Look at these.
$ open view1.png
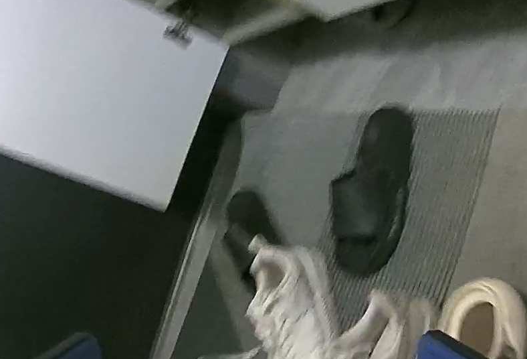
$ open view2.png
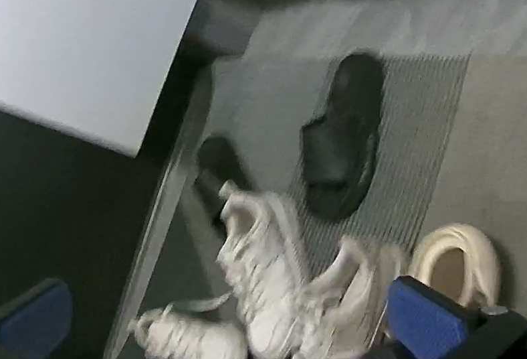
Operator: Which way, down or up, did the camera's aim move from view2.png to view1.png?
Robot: up
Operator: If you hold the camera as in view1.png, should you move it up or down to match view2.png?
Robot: down
